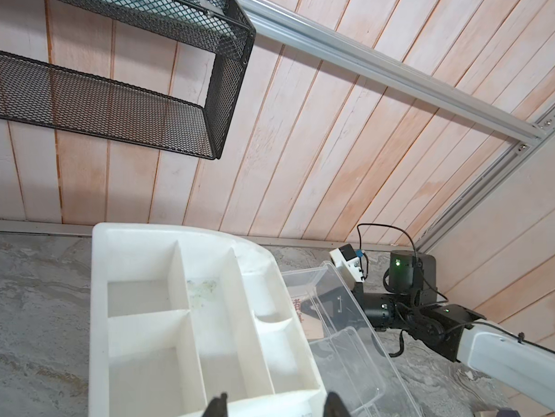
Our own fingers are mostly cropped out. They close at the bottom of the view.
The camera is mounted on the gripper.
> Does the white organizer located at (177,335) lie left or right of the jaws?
left
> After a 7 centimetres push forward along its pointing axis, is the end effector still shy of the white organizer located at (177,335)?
yes
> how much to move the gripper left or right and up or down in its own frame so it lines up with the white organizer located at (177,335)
left 7.7 centimetres, then down 9.2 centimetres
